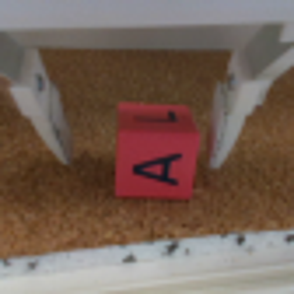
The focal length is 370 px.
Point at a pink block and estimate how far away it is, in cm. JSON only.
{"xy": [159, 148], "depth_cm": 15.7}
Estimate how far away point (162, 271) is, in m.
0.153
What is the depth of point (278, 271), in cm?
15.8
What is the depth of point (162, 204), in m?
0.170
